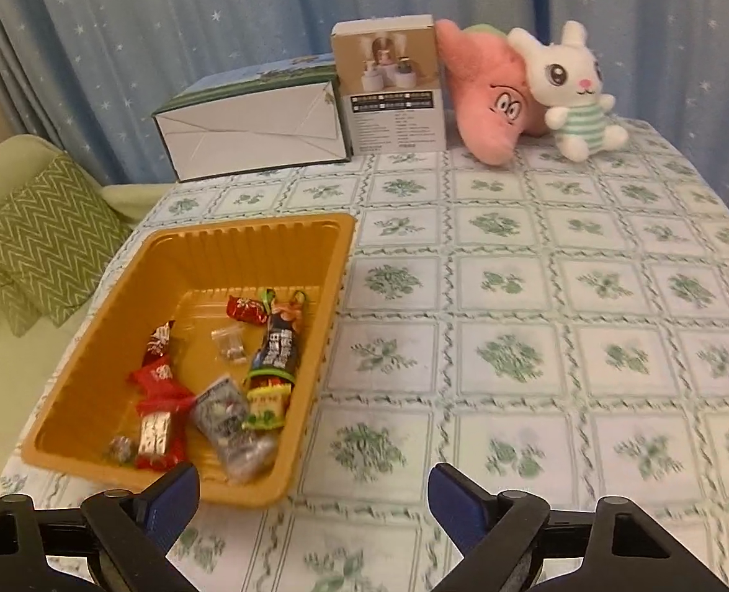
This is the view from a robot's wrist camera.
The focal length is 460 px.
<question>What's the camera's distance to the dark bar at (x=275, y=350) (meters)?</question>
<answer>0.364m</answer>
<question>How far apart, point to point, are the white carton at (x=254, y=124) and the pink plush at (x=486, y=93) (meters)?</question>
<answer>0.319m</answer>
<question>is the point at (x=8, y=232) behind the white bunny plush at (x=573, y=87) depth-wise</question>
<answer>yes</answer>
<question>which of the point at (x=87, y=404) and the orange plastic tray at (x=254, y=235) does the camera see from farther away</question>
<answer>the orange plastic tray at (x=254, y=235)</answer>
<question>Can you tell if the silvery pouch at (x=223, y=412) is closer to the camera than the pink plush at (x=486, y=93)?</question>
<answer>yes</answer>
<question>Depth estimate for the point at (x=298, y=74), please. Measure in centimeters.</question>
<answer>60.0cm</answer>
